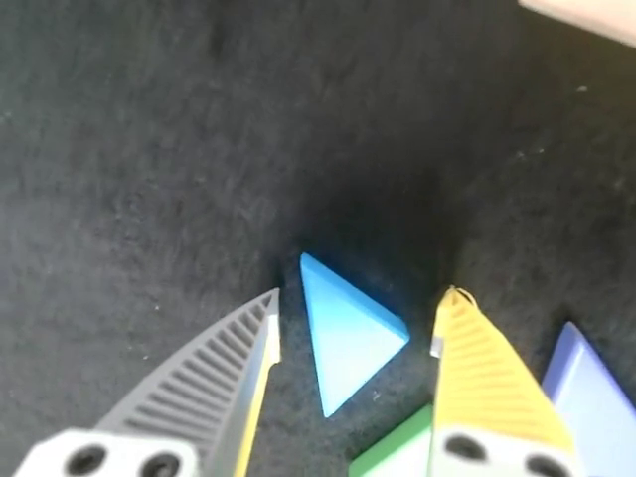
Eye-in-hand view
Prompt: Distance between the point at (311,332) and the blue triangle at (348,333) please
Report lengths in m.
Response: roughly 0.009m

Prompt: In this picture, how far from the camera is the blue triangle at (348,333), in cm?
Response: roughly 10.4cm

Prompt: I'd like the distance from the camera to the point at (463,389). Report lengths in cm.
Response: roughly 8.6cm

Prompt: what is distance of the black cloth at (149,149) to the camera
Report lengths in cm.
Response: roughly 9.5cm

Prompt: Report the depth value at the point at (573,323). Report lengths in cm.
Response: roughly 11.0cm

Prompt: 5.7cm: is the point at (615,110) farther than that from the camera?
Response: yes

